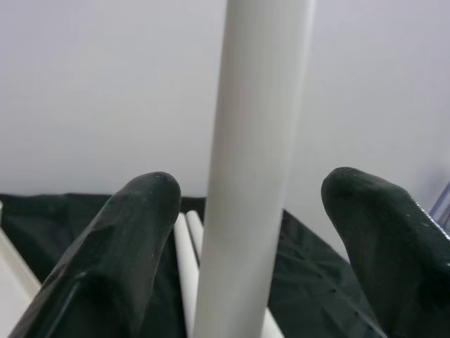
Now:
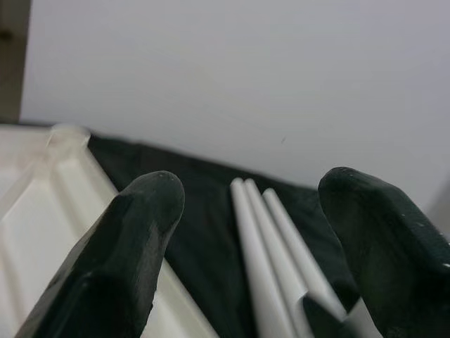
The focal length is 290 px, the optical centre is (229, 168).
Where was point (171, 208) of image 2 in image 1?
on the gripper
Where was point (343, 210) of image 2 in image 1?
on the gripper
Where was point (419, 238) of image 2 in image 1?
on the gripper
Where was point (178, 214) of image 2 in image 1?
on the gripper
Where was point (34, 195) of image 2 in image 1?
out of view
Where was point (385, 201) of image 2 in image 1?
on the gripper
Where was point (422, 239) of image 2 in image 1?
on the gripper
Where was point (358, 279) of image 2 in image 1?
on the gripper
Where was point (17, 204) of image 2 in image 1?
out of view
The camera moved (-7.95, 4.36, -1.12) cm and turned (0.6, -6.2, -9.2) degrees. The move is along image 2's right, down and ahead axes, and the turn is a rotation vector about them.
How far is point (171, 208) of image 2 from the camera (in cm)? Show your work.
Match in image 1: it moves with the camera, so can't triangulate
Depth ≈ 9.0 cm
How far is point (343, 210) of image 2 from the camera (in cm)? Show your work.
Match in image 1: it moves with the camera, so can't triangulate
Depth ≈ 8.7 cm
